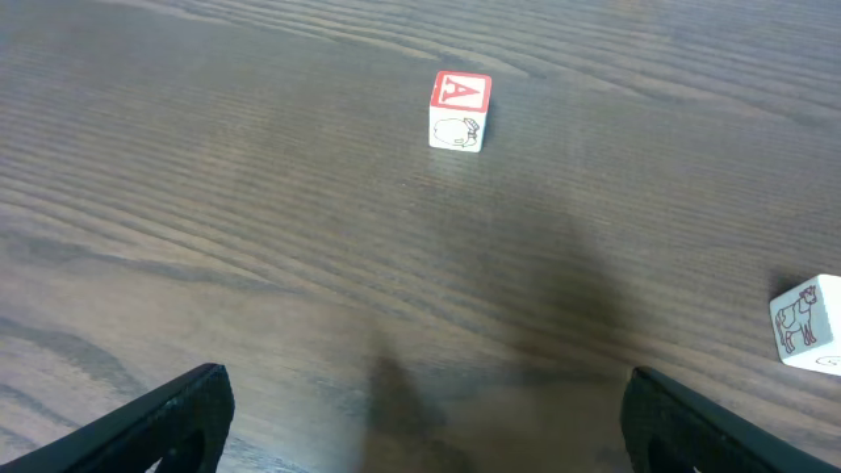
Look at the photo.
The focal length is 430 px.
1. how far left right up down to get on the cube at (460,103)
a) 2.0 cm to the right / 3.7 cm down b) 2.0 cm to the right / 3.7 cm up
b) 2.0 cm to the right / 3.7 cm up
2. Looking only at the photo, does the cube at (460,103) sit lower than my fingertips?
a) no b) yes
a) no
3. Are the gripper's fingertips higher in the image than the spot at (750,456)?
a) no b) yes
b) yes
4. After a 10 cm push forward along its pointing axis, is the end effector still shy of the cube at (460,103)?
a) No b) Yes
b) Yes
